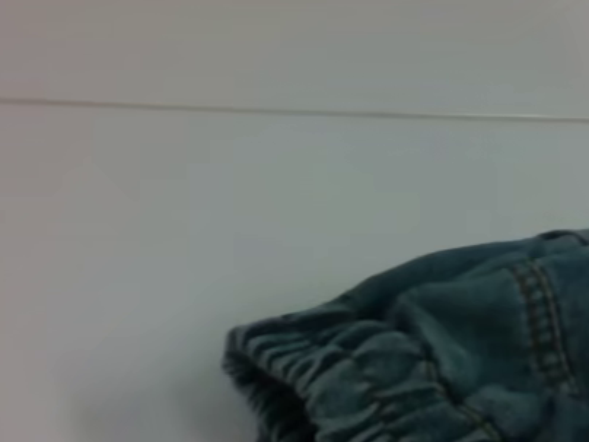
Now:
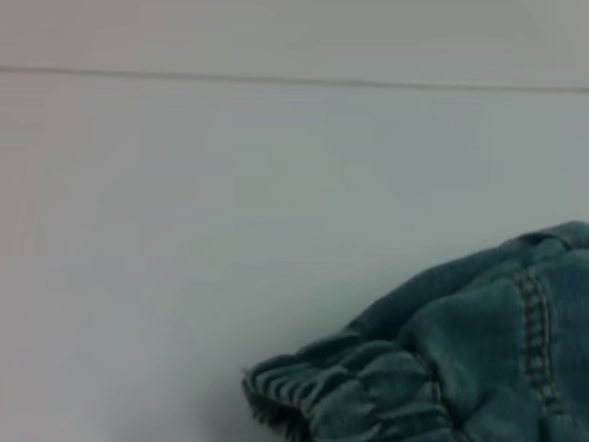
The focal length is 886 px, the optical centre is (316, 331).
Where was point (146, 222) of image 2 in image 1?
[143, 229]
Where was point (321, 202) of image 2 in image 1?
[331, 210]
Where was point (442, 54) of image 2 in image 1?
[468, 64]
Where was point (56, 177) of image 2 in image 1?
[51, 183]
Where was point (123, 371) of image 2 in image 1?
[105, 382]
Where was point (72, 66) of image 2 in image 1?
[78, 74]
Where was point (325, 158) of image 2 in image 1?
[338, 166]
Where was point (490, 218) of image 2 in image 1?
[513, 228]
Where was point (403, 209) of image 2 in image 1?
[419, 218]
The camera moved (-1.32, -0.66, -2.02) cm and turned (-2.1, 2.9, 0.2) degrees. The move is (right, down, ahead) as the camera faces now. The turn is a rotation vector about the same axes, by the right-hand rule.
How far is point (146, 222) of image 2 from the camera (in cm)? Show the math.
In image 1: (143, 229)
Lens distortion: small
With the camera's turn undone = (143, 229) rotated by (2.1, -2.9, -0.2) degrees = (95, 195)
Disparity in x = 95 - 146 = -51 px
Pixels from centre = 95 - 316 = -221 px
Depth = (focal length · move right - pixels from centre · move ahead) / disparity = (886 · (-1.32) - (-221) · (-2.02)) / (-51) = (-1169.52 - 446.42) / (-51) = -1615.94 / (-51) = 31.7 cm
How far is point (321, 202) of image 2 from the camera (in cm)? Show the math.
In image 1: (331, 210)
Lens distortion: small
With the camera's turn undone = (331, 210) rotated by (2.1, -2.9, -0.2) degrees = (286, 177)
Disparity in x = 286 - 321 = -35 px
Pixels from centre = 286 - 316 = -30 px
Depth = (focal length · move right - pixels from centre · move ahead) / disparity = (886 · (-1.32) - (-30) · (-2.02)) / (-35) = (-1169.52 - 60.6) / (-35) = -1230.12 / (-35) = 35.1 cm
